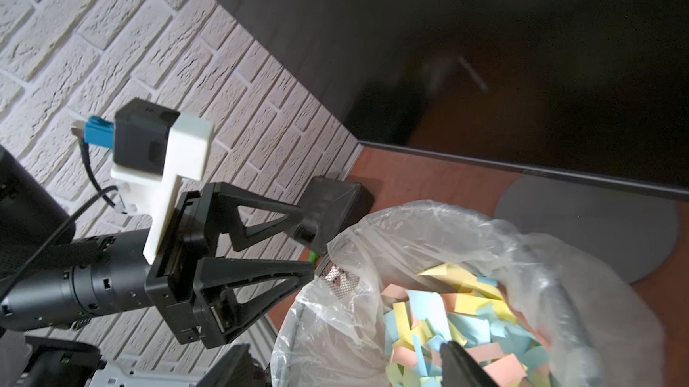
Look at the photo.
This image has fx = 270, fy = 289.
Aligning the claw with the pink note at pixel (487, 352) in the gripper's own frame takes 13 centimetres to the right and 14 centimetres down.
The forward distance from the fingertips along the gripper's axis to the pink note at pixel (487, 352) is 11 centimetres.
